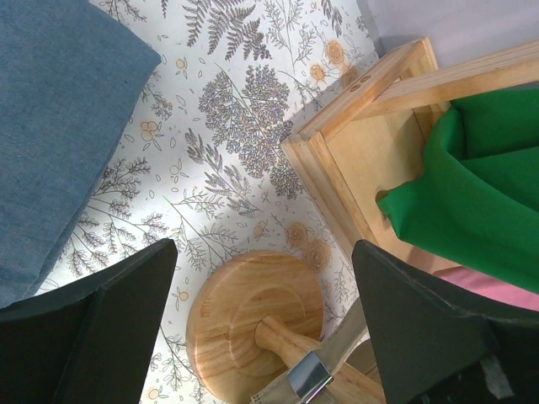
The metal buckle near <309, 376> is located 8 centimeters from the end effector's fingertips.
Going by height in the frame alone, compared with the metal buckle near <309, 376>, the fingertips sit higher.
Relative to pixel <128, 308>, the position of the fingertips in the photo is higher.
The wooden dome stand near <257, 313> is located 19 centimeters from the end effector's fingertips.
